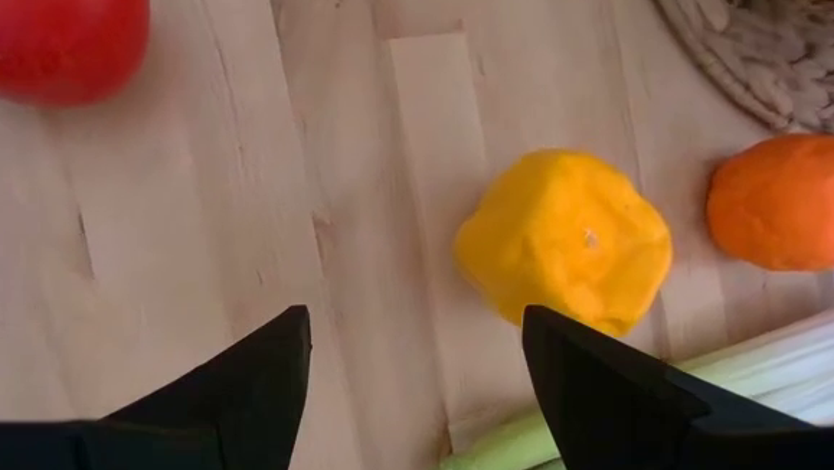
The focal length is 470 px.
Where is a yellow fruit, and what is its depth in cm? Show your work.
Pixel: (563, 238)
Edges: (498, 179), (638, 319)
Size in pixels = √((638 - 498)² + (319 - 179)²) = 198 px
True size ≈ 7.5 cm
Distance from the camera = focal length × true size / size in pixels = 470 × 7.5 / 198 = 17.8 cm
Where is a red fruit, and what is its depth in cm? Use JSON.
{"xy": [39, 38], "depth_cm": 13.7}
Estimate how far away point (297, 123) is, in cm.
21.4
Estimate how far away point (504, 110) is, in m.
0.241
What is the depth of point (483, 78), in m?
0.238
